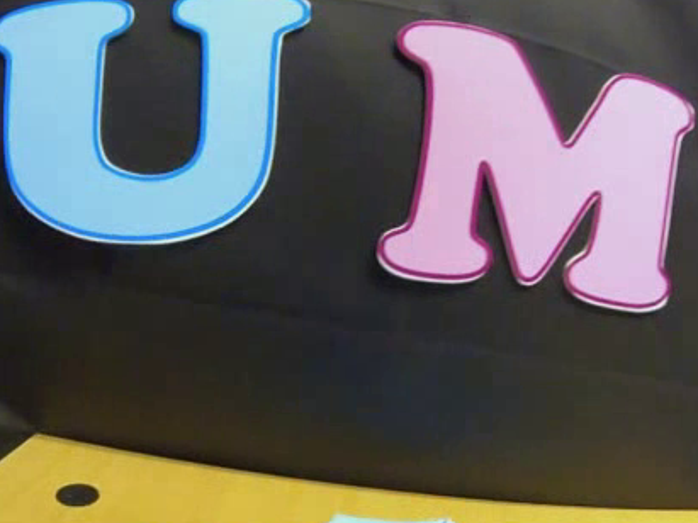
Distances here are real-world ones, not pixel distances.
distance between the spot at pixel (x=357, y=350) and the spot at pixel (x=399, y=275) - 4.1 inches
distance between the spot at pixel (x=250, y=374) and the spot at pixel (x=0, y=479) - 13.6 inches
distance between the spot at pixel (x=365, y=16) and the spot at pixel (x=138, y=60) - 9.2 inches
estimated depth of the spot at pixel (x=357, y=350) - 22.7 inches
